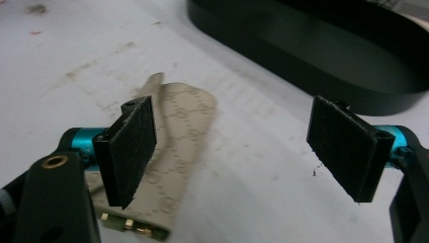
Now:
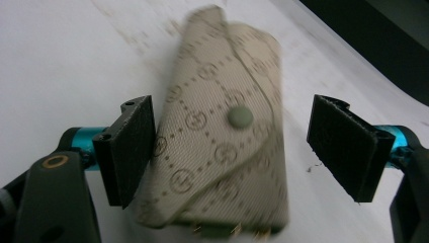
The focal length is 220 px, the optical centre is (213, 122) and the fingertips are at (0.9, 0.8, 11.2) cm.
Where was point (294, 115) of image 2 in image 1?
[231, 140]
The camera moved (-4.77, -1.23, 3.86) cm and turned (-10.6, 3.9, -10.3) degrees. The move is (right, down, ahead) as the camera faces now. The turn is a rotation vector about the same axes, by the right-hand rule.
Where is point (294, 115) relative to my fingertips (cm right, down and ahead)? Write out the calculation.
In image 1: (231, 140)
Lens distortion: small
With the camera's turn undone = (231, 140) rotated by (10.6, -3.9, 10.3) degrees = (216, 101)
Shift in x = 216 - 294 = -78 px
Pixels from centre = 216 - 213 = 3 px
Depth = (focal length * move right - pixels from centre * move ahead) / shift = (220 * (-4.77) - 3 * 3.86) / (-78) = (-1049.4 - 11.58) / (-78) = -1060.98 / (-78) = 13.6 cm
Right of the camera = (x - centre x) * depth / focal length = (294 - 213) * 13.6 / 220 = 5.0 cm
Down from the camera = (y - centre y) * depth / focal length = (115 - 122) * 13.6 / 220 = -0.4 cm
Offset = (right, down, depth) - fingertips = (5.0, -0.4, 13.6) - (0.9, 0.8, 11.2) = (4.1, -1.2, 2.4) cm
Is that point where the fingertips would close? no
